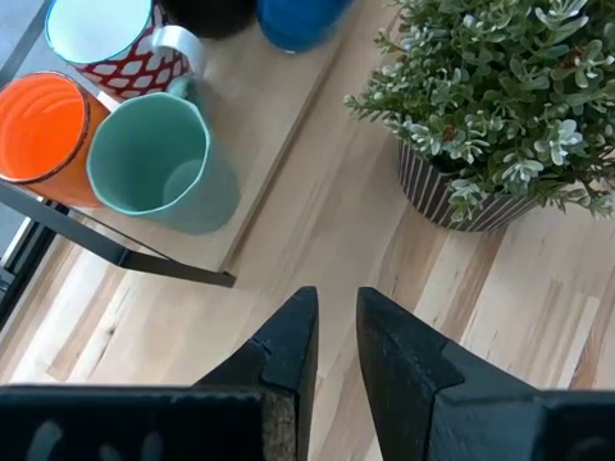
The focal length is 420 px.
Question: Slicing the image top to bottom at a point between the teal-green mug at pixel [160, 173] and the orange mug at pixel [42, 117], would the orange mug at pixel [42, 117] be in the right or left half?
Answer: Left

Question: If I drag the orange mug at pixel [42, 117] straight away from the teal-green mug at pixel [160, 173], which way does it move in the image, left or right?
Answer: Left

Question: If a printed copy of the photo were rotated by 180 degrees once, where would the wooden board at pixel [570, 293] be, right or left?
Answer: Left

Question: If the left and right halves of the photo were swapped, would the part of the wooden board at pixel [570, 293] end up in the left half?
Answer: Yes

